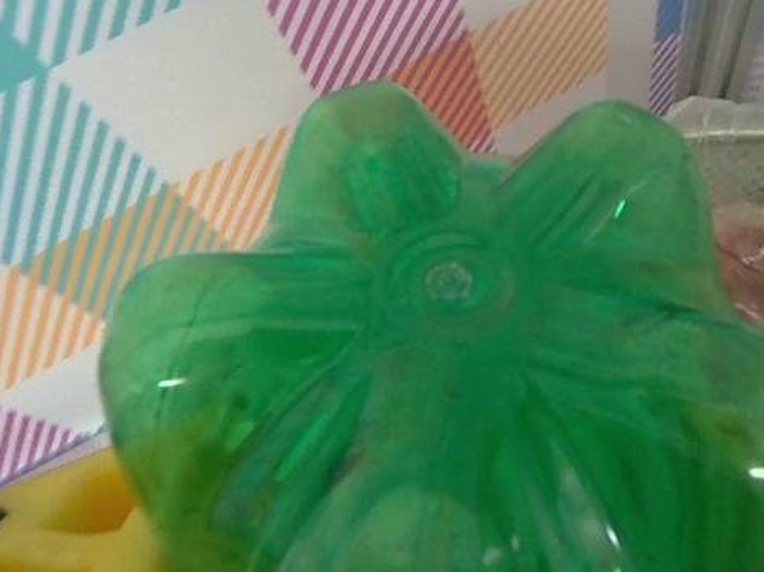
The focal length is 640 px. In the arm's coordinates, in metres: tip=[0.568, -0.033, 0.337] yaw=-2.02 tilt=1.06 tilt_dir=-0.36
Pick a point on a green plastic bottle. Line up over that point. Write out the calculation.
Green plastic bottle: at (475, 371)
Spot straight below the gripper: (468, 440)
Offset right in the image ~ 0.006 m
Offset up in the image ~ -0.001 m
Image right, in the arm's axes = (cos(yaw), sin(yaw)) = (cos(-2.02), sin(-2.02)) = (-0.434, -0.901)
Image up, in the arm's axes = (-sin(yaw), cos(yaw)) = (0.901, -0.434)
Move = offset right * image right + offset up * image up = 0.006 * (-0.434, -0.901) + (-0.001) * (0.901, -0.434) = (-0.004, -0.005) m
New position = tip + move = (0.568, -0.033) + (-0.004, -0.005) = (0.564, -0.038) m
Distance to move = sqrt((-0.004)**2 + (-0.005)**2) = 0.006 m
Lined up already (within 0.02 m)? 0.006 < 0.02, so yes
